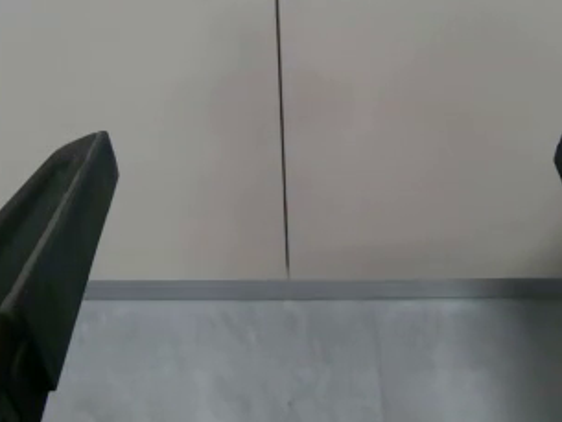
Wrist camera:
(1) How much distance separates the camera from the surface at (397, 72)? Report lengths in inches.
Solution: 22.4 inches from the camera.
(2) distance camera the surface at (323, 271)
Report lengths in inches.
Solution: I'd estimate 30.6 inches.
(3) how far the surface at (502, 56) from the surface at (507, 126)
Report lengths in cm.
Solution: The distance is about 8.5 centimetres.
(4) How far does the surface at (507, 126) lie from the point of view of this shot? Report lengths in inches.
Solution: Estimated at 23.9 inches.
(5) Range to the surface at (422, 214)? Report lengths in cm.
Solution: The depth is 70.2 centimetres.
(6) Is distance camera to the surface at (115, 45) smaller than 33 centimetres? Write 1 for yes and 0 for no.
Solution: 0
